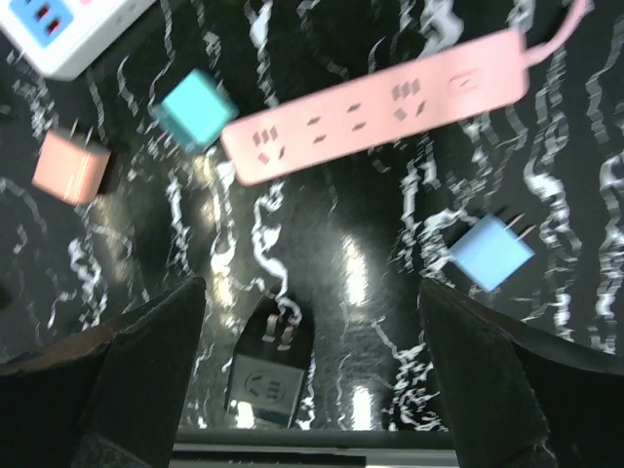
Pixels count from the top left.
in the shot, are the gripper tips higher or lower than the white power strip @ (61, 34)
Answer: lower
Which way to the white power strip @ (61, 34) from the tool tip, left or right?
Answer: left
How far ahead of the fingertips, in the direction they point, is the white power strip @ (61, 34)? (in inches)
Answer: 7.5 inches
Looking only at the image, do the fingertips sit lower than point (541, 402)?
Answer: no
